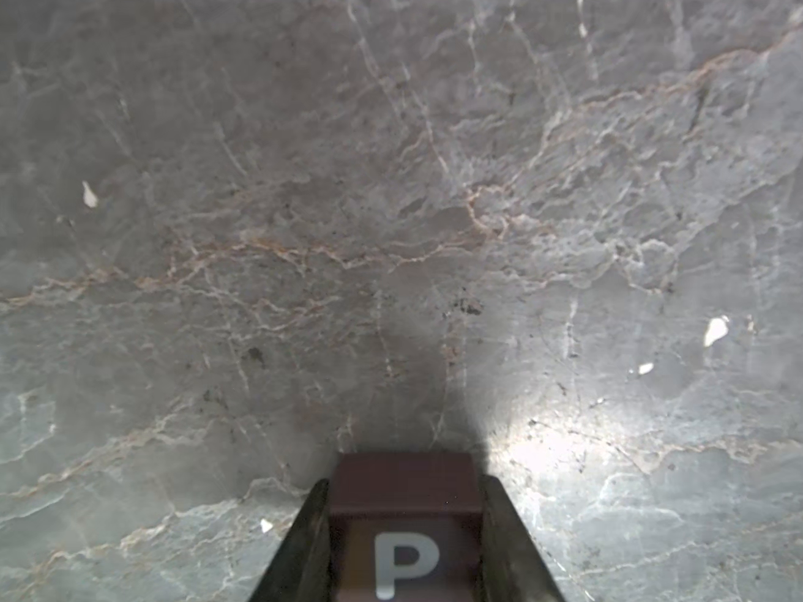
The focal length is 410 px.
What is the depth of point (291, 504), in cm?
9.5
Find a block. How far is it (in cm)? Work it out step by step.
Location: (403, 501)
Endpoints: (331, 534), (479, 532)
Apparent size = √((479 - 331)² + (534 - 532)²) = 148 px
Real size ≈ 2.8 cm
Depth = focal length · real size / apparent size = 410 · 2.8 / 148 = 7.8 cm
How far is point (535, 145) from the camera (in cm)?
7.8
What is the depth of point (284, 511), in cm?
9.6
